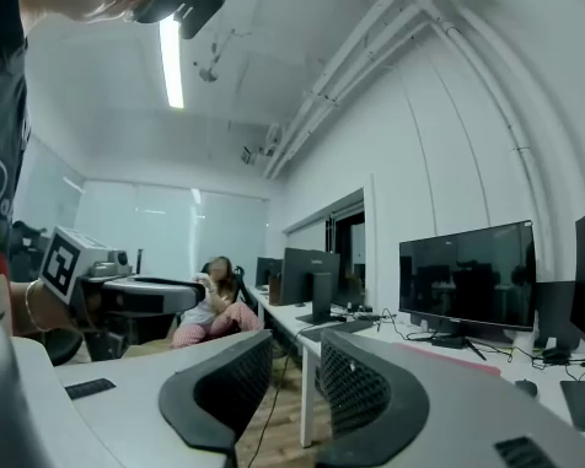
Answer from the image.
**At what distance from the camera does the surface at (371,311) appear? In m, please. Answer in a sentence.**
The surface at (371,311) sits 1.12 metres from the camera.

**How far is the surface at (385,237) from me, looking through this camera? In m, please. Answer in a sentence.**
Seen from the camera, the surface at (385,237) lies at a depth of 1.26 metres.

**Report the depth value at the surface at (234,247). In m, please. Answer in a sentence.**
The surface at (234,247) lies at roughly 3.20 metres from the camera.

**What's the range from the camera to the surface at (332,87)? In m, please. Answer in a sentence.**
Seen from the camera, the surface at (332,87) lies at a depth of 1.64 metres.

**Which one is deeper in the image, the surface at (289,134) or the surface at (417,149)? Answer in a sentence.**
Comparing the surface at (417,149) with the surface at (289,134), the object at greater depth is the surface at (289,134).

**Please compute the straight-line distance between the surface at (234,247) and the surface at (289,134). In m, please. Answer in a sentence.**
The surface at (289,134) lies at a distance from the surface at (234,247) of about 2.05 metres.

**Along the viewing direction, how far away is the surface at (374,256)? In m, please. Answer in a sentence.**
Relative to the camera, the surface at (374,256) sits at a depth of 1.32 metres.

